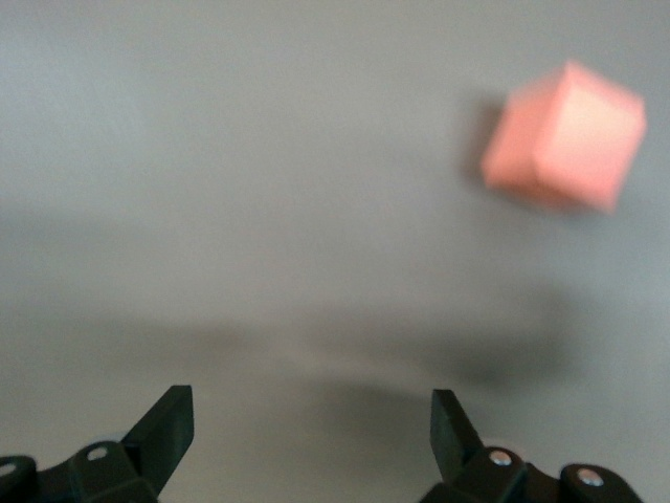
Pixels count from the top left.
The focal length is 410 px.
Distance, please: fingertips to the pink block. In mm, please.
=> 221 mm
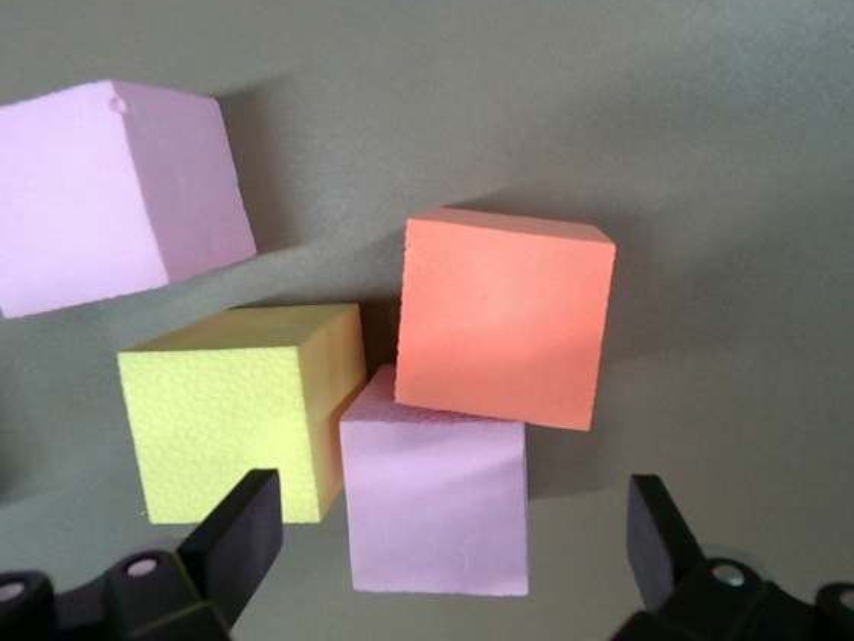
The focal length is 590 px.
Distance, please: fingertips to the pink block seen at 435,479. In mm, please.
=> 29 mm
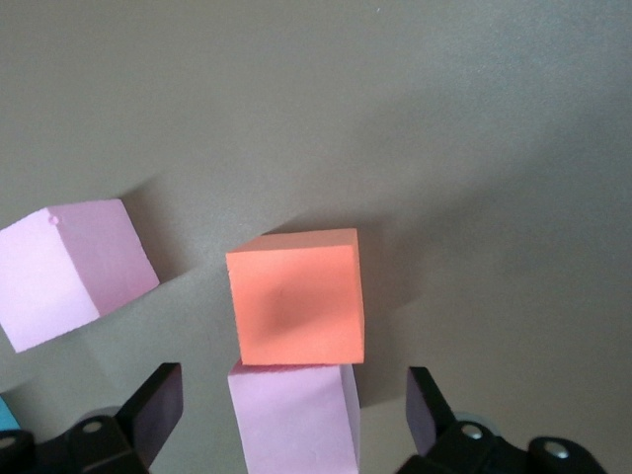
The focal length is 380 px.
Distance, please: fingertips to the pink block seen at 75,264. In mm, please.
=> 133 mm
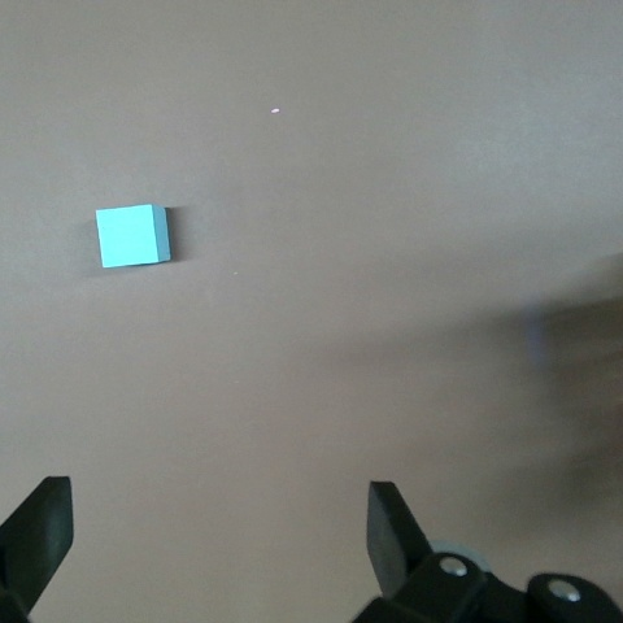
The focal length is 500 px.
Distance, please: fingertips to the blue block seen at 135,230. In mm, please.
=> 392 mm
